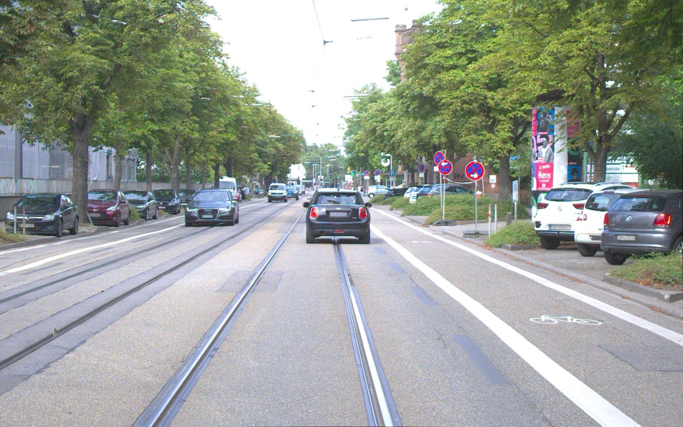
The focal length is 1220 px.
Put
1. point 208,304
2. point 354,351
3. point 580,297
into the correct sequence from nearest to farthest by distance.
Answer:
point 354,351
point 208,304
point 580,297

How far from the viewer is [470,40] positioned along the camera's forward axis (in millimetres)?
50889

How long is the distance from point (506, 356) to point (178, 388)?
10.7 feet

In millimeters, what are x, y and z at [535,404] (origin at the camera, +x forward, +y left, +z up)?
(8616, -1388, -1373)

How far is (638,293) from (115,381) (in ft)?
33.1

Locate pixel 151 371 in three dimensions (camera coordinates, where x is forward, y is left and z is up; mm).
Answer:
(9794, 1506, -1297)

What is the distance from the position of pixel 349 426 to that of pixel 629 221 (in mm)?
16302

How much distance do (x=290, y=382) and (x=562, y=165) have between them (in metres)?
28.2

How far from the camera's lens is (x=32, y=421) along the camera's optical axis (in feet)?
25.5

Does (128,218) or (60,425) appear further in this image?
(128,218)

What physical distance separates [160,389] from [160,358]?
5.05 ft

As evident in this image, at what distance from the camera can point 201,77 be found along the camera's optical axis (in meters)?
64.7

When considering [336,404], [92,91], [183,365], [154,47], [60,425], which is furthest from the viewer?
[154,47]

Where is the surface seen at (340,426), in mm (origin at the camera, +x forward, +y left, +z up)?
(7621, -9, -1347)

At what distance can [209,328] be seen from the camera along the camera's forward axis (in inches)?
505

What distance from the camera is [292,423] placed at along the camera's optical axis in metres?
7.76

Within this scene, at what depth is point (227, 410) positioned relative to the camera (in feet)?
26.8

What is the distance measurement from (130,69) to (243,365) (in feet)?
116

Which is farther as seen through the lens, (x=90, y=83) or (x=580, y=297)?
(x=90, y=83)

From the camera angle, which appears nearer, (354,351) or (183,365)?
(183,365)

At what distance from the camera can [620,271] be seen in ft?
73.0

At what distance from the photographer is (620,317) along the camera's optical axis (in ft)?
48.2

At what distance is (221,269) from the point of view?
21751 millimetres
